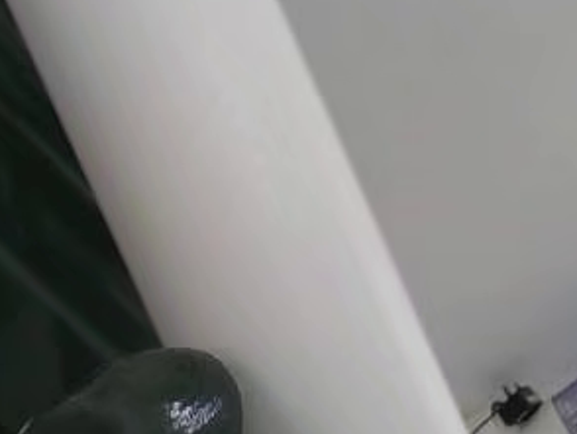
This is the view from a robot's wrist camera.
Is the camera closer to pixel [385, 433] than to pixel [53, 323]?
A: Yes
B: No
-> A: Yes
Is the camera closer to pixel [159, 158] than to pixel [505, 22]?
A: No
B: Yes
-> B: Yes
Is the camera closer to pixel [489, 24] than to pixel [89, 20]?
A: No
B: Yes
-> A: No
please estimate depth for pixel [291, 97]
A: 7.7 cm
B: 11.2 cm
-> B: 11.2 cm
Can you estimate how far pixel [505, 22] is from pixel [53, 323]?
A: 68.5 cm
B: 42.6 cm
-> B: 42.6 cm
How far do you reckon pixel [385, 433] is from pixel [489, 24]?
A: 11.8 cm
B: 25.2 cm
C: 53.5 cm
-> C: 53.5 cm
